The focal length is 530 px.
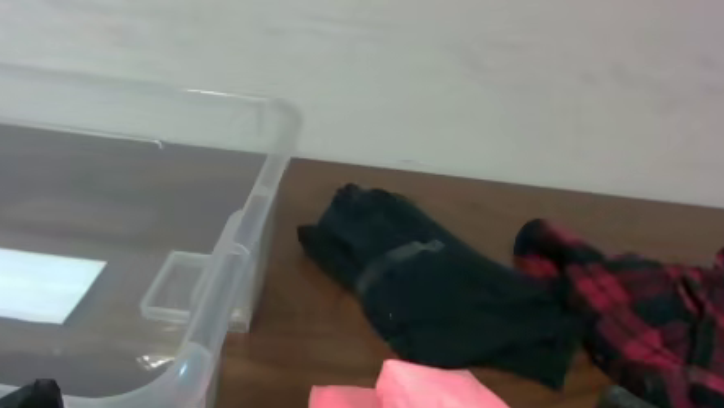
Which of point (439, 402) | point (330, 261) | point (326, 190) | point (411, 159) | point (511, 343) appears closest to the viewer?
point (439, 402)

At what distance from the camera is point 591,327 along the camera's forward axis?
14.18 inches

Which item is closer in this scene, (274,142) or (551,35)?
(274,142)

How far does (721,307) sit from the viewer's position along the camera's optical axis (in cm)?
37.4

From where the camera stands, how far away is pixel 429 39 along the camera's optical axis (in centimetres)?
57.3

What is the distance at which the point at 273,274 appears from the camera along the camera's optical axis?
1.342 feet

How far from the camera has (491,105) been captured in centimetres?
60.6

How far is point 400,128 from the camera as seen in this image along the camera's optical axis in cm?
61.3

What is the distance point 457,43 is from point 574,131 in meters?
0.172

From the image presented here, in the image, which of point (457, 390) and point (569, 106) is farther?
point (569, 106)

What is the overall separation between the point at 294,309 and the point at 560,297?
0.197 metres

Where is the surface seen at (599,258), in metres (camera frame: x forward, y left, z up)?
(0.421, -0.183, -0.043)

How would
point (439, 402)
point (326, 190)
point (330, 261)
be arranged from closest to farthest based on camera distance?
point (439, 402) → point (330, 261) → point (326, 190)

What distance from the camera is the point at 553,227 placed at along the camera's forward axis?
0.456 metres

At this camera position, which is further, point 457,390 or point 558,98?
point 558,98

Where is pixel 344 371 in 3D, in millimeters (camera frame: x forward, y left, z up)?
(328, 11, -105)

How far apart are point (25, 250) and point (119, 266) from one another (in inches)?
2.87

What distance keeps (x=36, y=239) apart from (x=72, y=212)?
33mm

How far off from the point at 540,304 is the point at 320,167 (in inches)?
12.18

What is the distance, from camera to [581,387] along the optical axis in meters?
0.344

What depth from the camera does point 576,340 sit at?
0.353m

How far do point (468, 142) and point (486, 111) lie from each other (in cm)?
4.0

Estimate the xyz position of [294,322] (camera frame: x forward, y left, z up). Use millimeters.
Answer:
(363, 47, -82)
